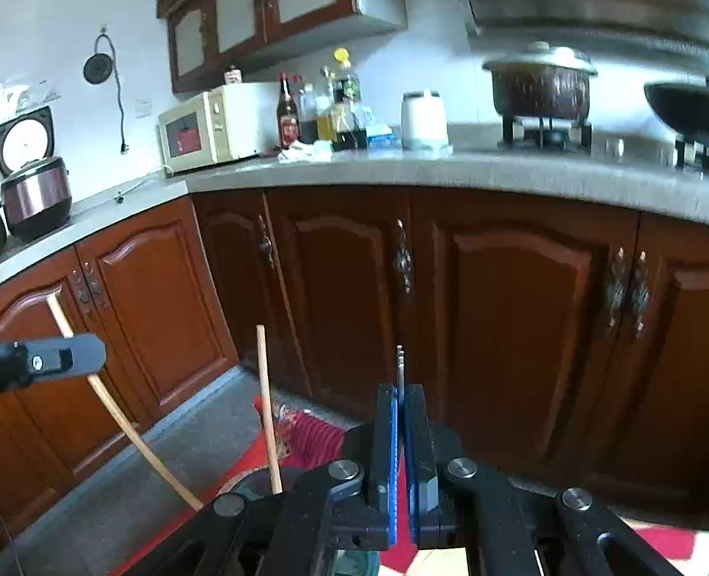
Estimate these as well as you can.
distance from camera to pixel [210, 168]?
about 49.8 inches
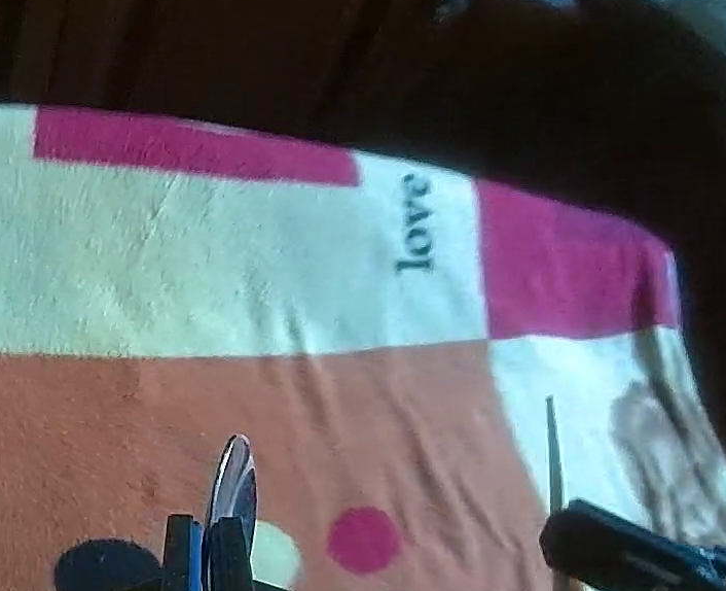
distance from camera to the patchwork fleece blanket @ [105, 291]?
about 9.6 inches
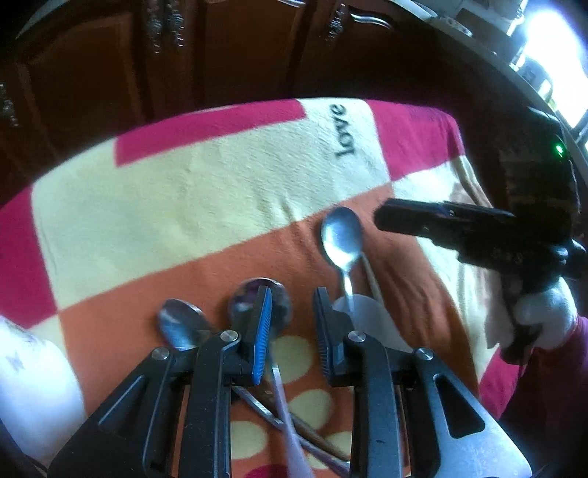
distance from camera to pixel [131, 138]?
about 5.0 inches
